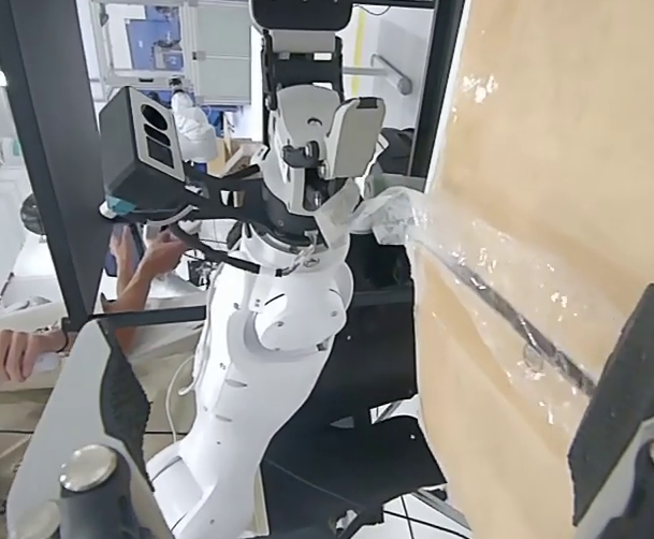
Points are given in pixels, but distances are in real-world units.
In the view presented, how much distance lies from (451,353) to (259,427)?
1.030ft

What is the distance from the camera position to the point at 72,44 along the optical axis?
790 millimetres

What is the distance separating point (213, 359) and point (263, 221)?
0.502 feet

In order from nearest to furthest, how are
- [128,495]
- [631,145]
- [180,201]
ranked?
[128,495], [631,145], [180,201]

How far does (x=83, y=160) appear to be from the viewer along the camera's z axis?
31.93 inches

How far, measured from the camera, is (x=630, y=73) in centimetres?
11.8

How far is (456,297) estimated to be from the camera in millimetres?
201

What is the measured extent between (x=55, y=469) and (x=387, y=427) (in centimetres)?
91.0

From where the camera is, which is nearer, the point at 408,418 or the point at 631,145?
the point at 631,145

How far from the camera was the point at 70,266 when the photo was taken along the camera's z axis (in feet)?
2.41

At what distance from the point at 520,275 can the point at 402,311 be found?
32.17 inches

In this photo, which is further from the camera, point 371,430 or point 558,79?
point 371,430

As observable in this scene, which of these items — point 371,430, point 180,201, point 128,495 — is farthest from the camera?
point 371,430

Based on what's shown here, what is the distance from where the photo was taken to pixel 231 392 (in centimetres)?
45.7

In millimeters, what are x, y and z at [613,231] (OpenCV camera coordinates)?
(73, -8, 126)

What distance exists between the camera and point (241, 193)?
0.37 meters

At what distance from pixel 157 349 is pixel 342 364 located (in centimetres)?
33.6

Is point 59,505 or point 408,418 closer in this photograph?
point 59,505

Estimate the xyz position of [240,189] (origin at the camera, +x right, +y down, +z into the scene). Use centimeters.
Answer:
(-6.2, -5.0, 37.0)

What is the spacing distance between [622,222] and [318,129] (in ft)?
0.69

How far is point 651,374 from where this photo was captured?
8.1 centimetres

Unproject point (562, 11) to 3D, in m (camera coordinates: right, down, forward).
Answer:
(0.066, -0.072, 0.139)

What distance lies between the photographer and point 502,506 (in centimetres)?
19.0
